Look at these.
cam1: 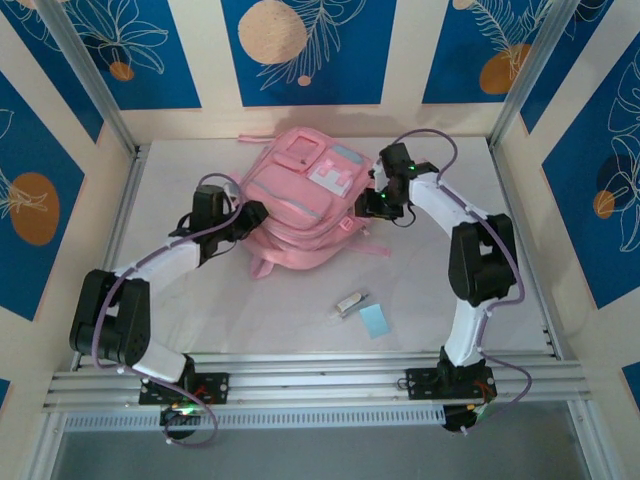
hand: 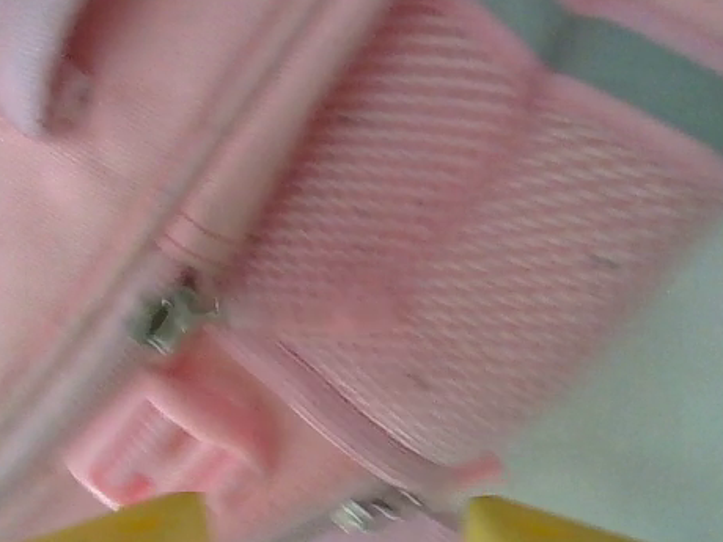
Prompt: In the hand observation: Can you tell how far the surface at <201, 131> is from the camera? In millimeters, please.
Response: The depth is 101 millimetres.

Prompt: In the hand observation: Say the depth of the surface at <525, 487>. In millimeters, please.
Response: 166 millimetres from the camera.

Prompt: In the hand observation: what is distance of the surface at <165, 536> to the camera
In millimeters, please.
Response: Roughly 76 millimetres.

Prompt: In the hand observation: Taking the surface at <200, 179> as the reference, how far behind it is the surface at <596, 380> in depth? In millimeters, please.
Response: It's 56 millimetres deeper.

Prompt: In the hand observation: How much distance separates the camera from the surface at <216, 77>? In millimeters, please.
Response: 99 millimetres or so.

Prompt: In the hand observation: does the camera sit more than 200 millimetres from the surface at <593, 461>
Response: no

